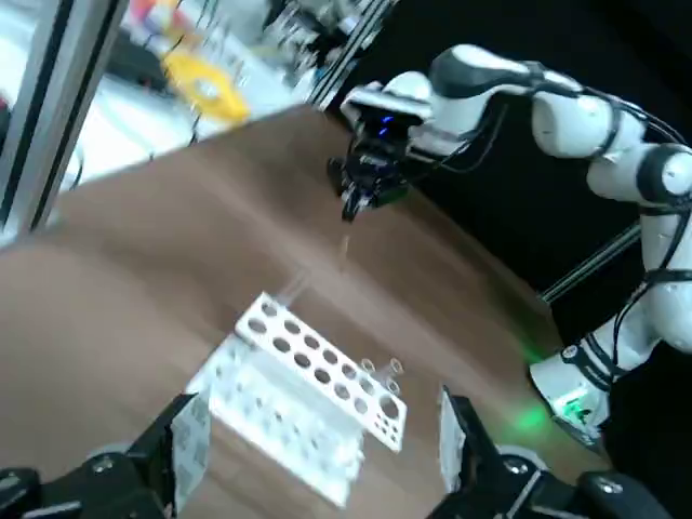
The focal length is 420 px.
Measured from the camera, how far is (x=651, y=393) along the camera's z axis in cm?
100.5

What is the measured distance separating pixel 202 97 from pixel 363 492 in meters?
0.839

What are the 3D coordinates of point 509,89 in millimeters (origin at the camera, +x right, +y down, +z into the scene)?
(232, -253, 598)

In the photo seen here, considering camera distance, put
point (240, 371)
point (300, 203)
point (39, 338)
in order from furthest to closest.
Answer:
1. point (300, 203)
2. point (240, 371)
3. point (39, 338)

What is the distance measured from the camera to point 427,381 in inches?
29.52

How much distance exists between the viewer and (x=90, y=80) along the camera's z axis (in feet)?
1.220

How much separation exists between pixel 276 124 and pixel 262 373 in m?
0.835

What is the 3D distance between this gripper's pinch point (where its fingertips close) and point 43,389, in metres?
0.345

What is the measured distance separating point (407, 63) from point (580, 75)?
0.544 m

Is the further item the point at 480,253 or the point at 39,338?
the point at 480,253

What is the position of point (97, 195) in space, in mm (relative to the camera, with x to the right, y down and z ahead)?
(-341, -96, 568)

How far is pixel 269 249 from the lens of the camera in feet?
2.392

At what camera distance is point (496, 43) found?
1318 mm

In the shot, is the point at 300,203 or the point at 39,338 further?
the point at 300,203

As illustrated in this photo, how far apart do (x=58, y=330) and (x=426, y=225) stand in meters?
1.090

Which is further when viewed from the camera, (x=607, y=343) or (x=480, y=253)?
(x=480, y=253)

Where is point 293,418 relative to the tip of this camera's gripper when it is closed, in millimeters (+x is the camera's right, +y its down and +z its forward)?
(-55, 128, 331)

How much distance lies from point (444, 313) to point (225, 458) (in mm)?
664

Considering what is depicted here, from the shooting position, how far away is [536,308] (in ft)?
4.825

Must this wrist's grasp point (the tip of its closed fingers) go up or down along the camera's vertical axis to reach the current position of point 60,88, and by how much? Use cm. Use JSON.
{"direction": "up", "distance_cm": 20.3}

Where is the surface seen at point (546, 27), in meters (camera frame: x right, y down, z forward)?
(0.607, -0.727, 1.269)

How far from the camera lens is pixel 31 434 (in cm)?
34.4

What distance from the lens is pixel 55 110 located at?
370mm

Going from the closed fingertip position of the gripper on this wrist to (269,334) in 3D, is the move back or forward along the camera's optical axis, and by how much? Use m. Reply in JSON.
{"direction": "forward", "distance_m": 0.296}

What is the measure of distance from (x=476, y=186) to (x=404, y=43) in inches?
21.51

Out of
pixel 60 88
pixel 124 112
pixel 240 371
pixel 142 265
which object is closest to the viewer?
pixel 60 88

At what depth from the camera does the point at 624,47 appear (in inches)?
49.12
